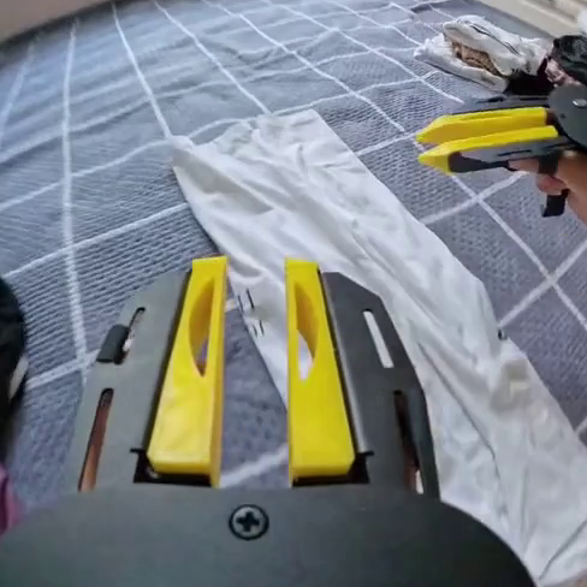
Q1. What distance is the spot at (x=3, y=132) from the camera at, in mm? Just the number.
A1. 536

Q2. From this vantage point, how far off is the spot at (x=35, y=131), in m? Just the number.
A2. 0.523

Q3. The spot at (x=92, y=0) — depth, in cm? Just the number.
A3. 97.3

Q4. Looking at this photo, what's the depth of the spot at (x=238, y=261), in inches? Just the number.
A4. 14.3

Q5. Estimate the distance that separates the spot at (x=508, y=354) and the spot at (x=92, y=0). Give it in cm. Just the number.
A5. 189.0

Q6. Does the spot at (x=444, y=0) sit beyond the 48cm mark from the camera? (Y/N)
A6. Y

